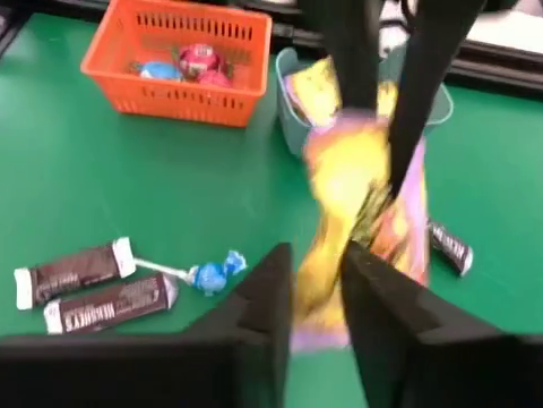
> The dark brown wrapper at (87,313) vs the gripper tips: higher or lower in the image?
lower
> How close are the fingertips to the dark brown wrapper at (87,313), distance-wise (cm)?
20.4cm
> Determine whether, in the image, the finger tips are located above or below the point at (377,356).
above
